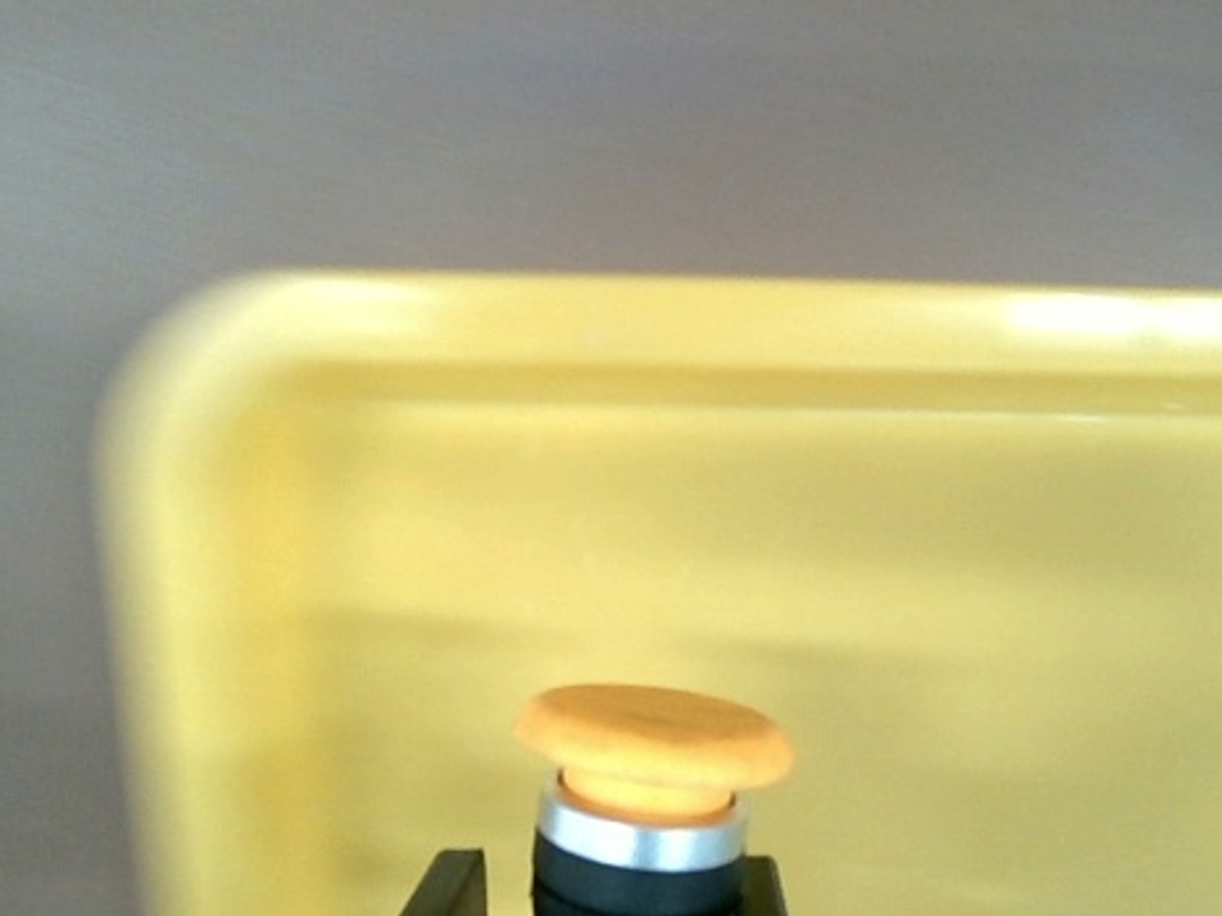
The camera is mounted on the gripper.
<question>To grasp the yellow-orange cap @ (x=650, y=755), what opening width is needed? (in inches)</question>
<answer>Looks like 0.8 inches.</answer>
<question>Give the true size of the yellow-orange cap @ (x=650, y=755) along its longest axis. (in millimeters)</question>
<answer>Probably 35 millimeters.</answer>
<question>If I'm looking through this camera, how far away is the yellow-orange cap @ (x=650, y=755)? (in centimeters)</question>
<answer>About 13.3 centimeters from the camera.</answer>
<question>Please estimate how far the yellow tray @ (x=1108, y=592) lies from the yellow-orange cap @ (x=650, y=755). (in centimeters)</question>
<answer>Roughly 12.8 centimeters in a straight line.</answer>
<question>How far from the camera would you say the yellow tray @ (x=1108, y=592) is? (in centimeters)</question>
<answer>Estimated at 21.6 centimeters.</answer>
